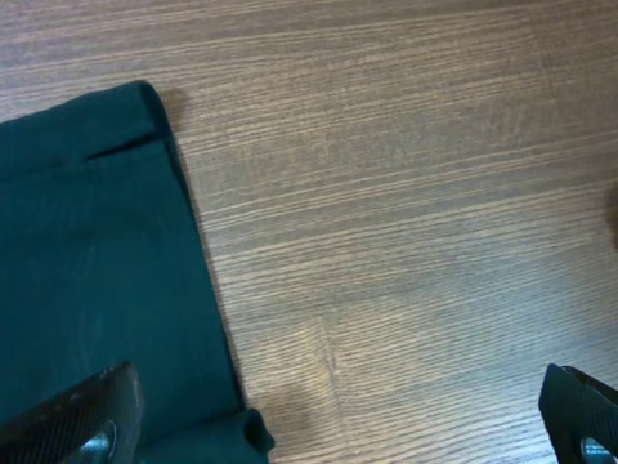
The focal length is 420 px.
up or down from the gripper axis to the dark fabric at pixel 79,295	down
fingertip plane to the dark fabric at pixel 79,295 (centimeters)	11.5
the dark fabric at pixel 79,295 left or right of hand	left
